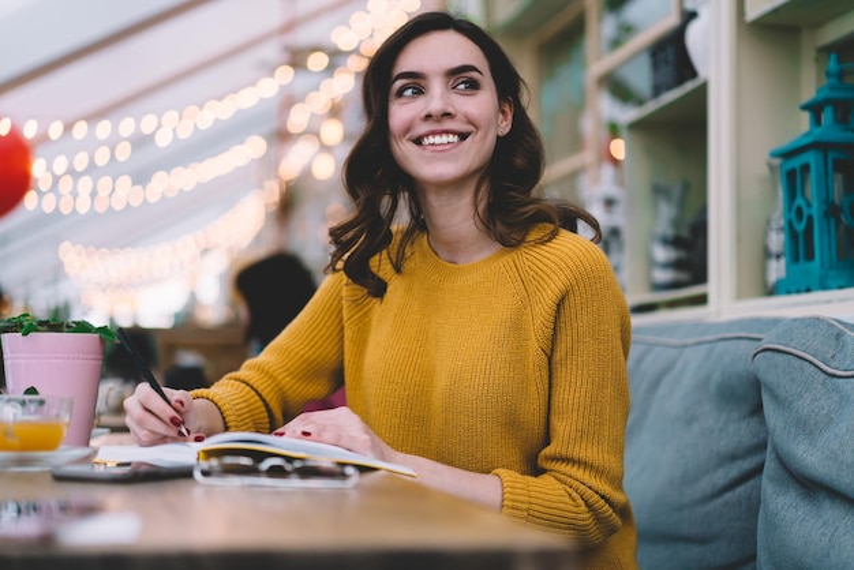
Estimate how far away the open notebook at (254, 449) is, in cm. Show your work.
Edges: (96, 455), (409, 469)
Actual size ≈ 31.0 cm
Size in the image = sqrt((409 - 96)^2 + (469 - 455)^2) = 313 px
Focal length ≈ 940 px
Depth = focal length * actual size / size in the image = 940 * 31.0 / 313 = 93.1 cm
